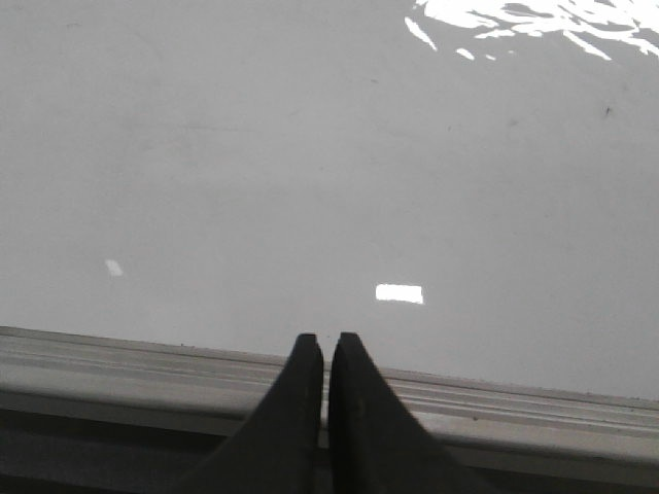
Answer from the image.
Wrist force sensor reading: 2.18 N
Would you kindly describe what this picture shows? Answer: The picture shows a robot's gripper in front of a large, plain, pale surface with bright reflections at the top right and a ridged edge running along the bottom.
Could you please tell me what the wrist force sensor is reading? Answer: 2.18 N
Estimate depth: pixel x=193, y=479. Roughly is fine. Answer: Approx. 0.06 m
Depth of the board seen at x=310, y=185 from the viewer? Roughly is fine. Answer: Approx. 0.19 m
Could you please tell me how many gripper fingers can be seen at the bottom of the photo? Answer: Two fingers
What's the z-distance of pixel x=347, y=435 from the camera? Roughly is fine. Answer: Approx. 0.08 m
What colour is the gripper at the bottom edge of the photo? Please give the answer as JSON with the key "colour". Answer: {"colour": "black"}
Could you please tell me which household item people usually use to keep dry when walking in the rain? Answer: An umbrella
